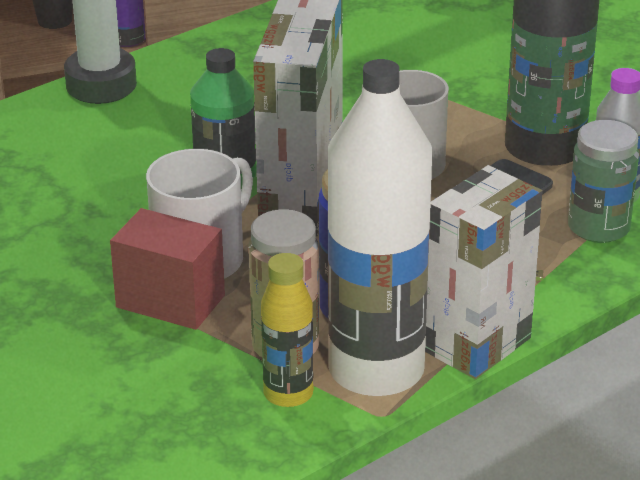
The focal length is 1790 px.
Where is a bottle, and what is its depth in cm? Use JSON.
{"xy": [378, 240], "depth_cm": 151.0}
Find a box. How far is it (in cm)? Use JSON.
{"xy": [297, 103], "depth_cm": 172.5}
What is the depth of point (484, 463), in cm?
270.7
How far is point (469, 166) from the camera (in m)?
1.918
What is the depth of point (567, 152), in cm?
191.4
